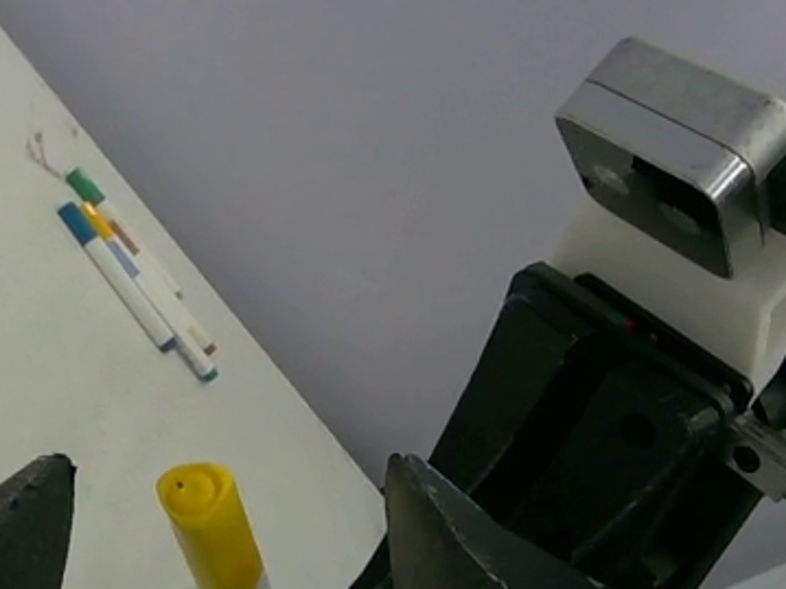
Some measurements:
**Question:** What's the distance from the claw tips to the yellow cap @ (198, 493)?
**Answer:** 15 millimetres

